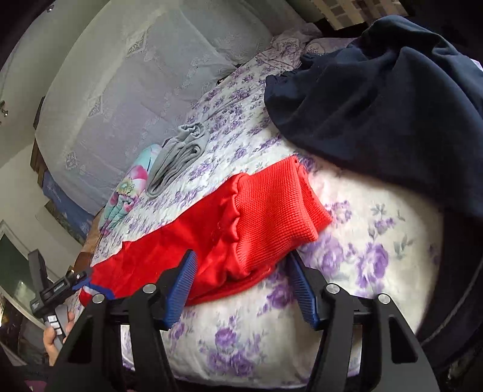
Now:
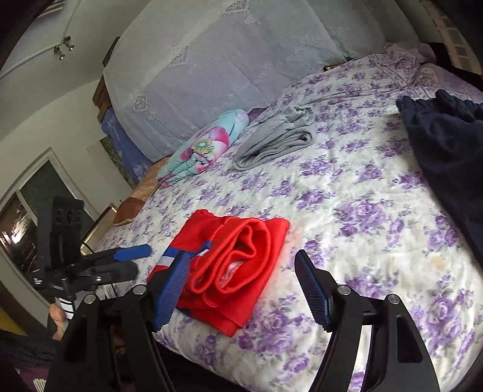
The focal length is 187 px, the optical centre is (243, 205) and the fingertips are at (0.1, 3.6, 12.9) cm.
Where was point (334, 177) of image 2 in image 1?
[212, 172]
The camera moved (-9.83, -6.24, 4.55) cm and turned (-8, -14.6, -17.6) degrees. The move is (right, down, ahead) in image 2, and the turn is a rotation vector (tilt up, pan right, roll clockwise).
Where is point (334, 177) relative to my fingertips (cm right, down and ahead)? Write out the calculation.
In image 1: (212, 172)
Lens distortion: too large to triangulate
Estimated depth ≈ 27.9 cm
Right of the camera ≈ 15.2 cm
Down from the camera ≈ -4.6 cm
From the fingertips = (right, down, depth) - fingertips = (15.2, -4.6, 27.9) - (0.1, 3.6, 12.9) = (15.1, -8.2, 15.0) cm
Between the fingers? no
